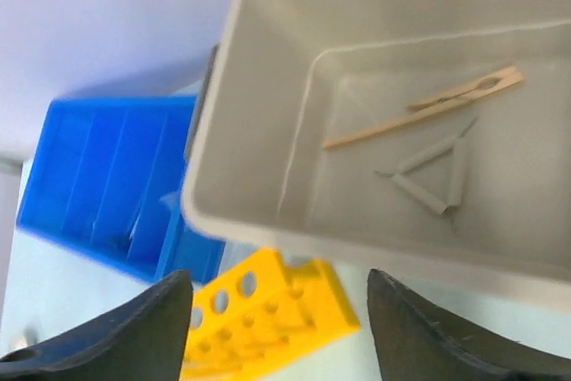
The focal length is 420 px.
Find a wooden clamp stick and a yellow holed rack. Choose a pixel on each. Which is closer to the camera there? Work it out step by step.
Wooden clamp stick: pixel (461, 96), depth ≈ 34.7 cm
Yellow holed rack: pixel (228, 354), depth ≈ 40.2 cm
Comparison: 34.7 < 40.2
Closer: wooden clamp stick
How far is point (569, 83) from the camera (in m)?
0.305
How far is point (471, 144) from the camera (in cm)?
33.7
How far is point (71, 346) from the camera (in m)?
0.080
